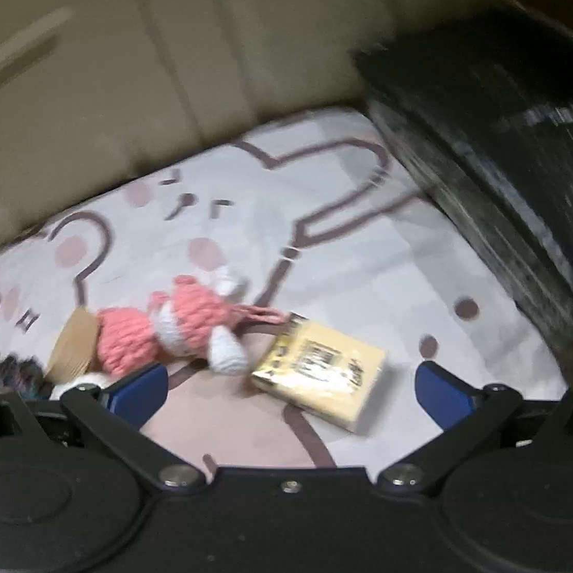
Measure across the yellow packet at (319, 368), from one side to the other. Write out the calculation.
Actual span ~ 5.5 cm
Edges: (300, 408), (337, 331)
Apparent span = sqrt((337 - 300)**2 + (408 - 331)**2) = 85 px
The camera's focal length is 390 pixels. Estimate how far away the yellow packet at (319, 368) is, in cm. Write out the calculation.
Distance from the camera = focal length * actual span / apparent span = 390 * 5.5 / 85 = 25.2 cm
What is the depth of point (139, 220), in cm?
38.8
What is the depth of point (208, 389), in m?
0.268
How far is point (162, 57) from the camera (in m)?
0.333
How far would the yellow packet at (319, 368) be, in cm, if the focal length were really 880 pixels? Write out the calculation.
Distance from the camera = focal length * actual span / apparent span = 880 * 5.5 / 85 = 56.9 cm
